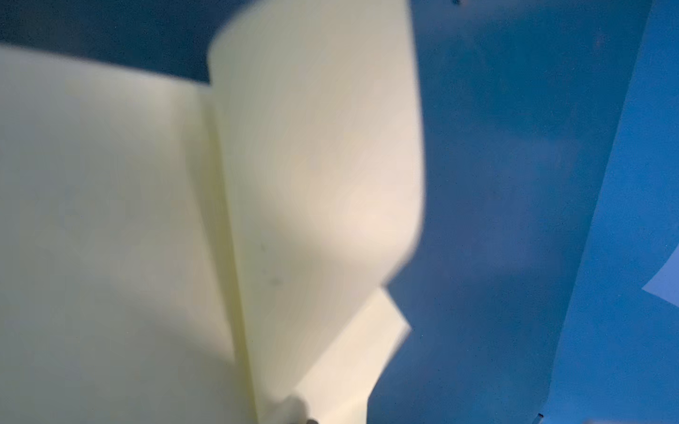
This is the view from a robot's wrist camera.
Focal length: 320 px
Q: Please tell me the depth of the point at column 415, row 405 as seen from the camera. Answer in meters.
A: 0.152 m.
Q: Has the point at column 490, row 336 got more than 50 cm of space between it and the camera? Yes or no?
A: No.
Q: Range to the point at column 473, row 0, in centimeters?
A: 12.6 cm.
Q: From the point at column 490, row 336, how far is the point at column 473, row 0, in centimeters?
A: 18.2 cm.
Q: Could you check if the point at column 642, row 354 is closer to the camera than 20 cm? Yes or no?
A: No.
